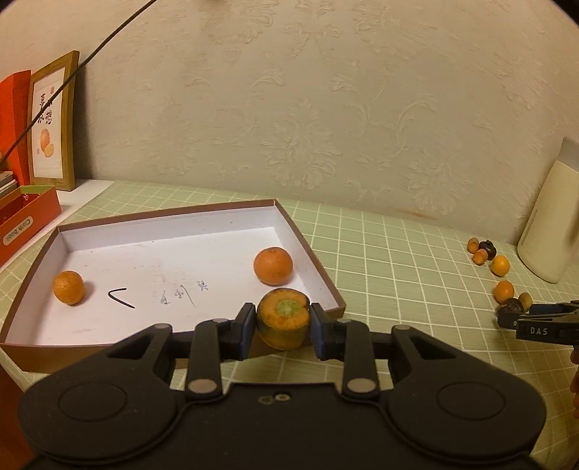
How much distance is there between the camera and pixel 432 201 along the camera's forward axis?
17.64 inches

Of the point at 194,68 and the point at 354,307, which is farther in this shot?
the point at 194,68

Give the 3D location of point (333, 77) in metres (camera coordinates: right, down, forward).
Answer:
(0.080, -0.274, 0.373)

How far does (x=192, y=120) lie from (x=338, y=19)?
0.321 meters

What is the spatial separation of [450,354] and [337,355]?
4.7 cm

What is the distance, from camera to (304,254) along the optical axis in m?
0.291

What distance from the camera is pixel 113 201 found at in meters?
0.427

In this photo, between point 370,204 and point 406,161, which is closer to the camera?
point 406,161

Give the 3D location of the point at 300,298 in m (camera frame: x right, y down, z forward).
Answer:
(0.010, 0.030, 0.150)

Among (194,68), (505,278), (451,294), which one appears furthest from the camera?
(194,68)

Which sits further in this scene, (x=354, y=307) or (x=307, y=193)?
(x=307, y=193)

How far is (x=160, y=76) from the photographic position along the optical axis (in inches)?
16.08

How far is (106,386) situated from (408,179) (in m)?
0.497

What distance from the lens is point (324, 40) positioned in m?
0.340

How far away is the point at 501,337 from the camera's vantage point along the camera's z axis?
0.234 metres

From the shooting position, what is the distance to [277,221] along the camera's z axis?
36.8 cm

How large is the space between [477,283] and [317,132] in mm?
354

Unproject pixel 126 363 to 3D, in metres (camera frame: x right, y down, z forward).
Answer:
(-0.046, 0.034, 0.064)

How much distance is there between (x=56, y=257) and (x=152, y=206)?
0.194m

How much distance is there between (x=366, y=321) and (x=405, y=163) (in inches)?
12.04

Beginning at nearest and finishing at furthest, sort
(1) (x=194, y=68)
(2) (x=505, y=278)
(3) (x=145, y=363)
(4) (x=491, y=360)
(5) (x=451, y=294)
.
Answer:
(3) (x=145, y=363) < (4) (x=491, y=360) < (5) (x=451, y=294) < (2) (x=505, y=278) < (1) (x=194, y=68)

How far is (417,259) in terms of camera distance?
0.356 metres

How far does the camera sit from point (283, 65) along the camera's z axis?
0.376m
